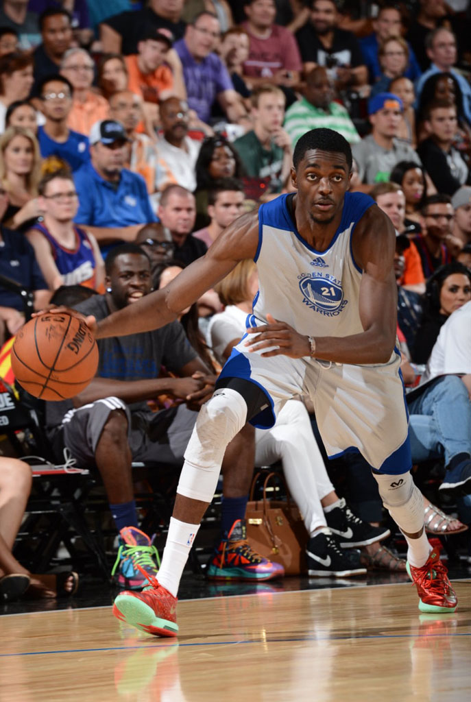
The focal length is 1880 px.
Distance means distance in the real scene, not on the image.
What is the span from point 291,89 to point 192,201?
5.03 meters

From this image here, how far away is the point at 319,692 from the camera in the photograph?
4043 mm

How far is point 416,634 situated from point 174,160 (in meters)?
10.8

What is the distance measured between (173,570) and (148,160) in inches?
401

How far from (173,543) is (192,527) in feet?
0.35

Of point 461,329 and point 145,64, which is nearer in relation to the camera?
point 461,329

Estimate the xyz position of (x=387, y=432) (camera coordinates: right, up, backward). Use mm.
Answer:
(509, -275, -6309)

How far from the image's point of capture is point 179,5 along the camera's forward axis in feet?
59.6

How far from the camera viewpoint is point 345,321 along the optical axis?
6.48 m

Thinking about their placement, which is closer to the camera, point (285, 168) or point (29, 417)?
point (29, 417)

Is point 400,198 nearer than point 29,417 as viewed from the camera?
No

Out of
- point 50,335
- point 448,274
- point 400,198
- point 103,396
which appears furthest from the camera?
point 400,198

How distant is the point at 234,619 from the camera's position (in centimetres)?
656

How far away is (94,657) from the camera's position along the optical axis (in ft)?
17.2

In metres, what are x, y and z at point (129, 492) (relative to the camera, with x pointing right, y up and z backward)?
(-0.49, -0.65, -8.64)

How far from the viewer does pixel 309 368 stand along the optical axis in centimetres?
642

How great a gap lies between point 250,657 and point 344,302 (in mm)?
1706

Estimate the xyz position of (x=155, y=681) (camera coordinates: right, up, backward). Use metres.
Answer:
(-0.19, -0.79, -4.50)

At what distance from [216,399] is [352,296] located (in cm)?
75

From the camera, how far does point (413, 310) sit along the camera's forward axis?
1347cm

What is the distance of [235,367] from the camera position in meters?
6.21

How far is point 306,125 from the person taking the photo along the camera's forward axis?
58.3 feet

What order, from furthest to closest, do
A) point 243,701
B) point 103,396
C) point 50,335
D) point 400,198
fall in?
point 400,198, point 103,396, point 50,335, point 243,701
